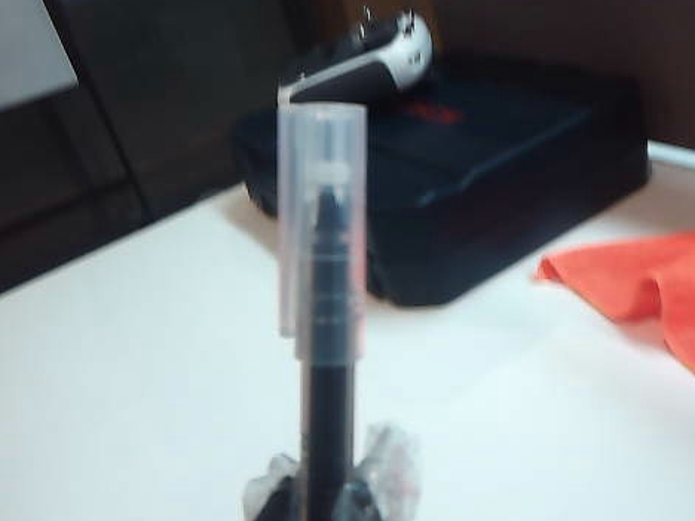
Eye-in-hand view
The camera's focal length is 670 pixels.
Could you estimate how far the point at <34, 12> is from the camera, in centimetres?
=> About 215.1 cm
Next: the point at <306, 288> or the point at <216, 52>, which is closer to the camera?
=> The point at <306, 288>
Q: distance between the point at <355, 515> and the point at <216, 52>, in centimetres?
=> About 275.5 cm
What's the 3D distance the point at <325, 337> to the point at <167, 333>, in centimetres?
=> About 52.2 cm
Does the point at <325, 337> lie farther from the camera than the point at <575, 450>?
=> No
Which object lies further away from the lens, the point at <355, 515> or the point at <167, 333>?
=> The point at <167, 333>
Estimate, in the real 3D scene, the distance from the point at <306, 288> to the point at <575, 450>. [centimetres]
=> About 31.2 cm
